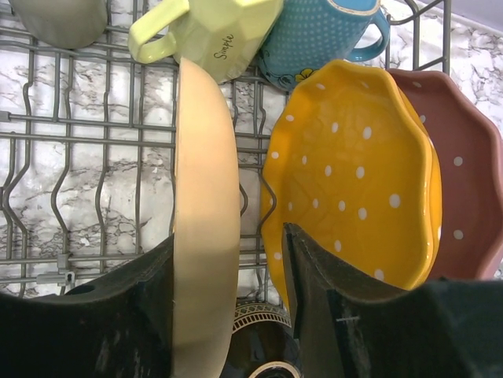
[INFO] the yellow mug at 218,35 lateral side vs the fingertips: Left
[INFO] gap fingertips the tan plate at 207,201: 0.055 m
[INFO] the yellow mug at 218,35 along-axis offset from the gripper tips: 0.140 m
[INFO] the blue mug at 313,33 along-axis offset from the gripper tips: 0.162 m
[INFO] TCP lateral offset to the blue mug at 313,33: Right: 0.052 m
